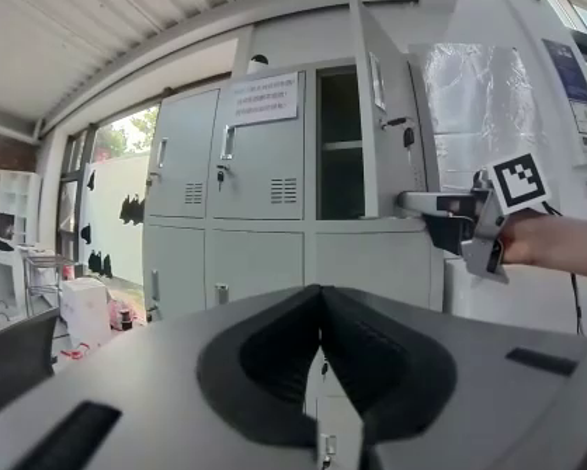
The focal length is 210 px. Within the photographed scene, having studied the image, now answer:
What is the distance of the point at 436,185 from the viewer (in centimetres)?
40.5

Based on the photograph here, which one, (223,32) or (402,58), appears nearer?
(402,58)

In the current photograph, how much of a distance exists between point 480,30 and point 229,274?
1.750 metres

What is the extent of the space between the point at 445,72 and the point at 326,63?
1.226 feet

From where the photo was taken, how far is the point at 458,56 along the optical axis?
1.278 feet

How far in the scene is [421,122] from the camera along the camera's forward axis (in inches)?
15.70

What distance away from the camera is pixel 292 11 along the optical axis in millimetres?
871

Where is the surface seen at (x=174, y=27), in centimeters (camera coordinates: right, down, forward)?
(-100.6, -154.0, 106.2)

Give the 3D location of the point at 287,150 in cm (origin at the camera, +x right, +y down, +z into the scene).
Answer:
(-1.9, -21.1, 50.7)

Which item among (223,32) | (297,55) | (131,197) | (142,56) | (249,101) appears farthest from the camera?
(131,197)

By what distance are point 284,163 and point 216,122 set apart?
0.880 ft

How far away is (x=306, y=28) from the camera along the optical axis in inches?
35.34

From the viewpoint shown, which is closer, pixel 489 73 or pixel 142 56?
pixel 489 73

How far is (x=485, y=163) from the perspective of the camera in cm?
41.7

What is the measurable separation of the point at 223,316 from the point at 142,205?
2.073 metres

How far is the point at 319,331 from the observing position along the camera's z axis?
11.3 cm

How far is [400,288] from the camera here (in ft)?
1.452
